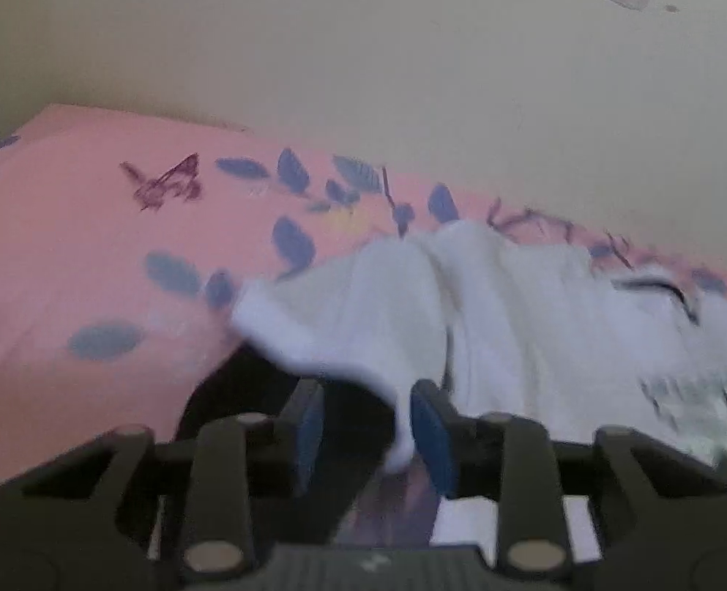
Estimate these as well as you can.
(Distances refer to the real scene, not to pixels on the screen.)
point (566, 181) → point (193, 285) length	307 millimeters
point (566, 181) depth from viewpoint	426 millimeters
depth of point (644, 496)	69 millimeters
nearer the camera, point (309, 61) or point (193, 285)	point (193, 285)
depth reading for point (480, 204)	441 millimeters
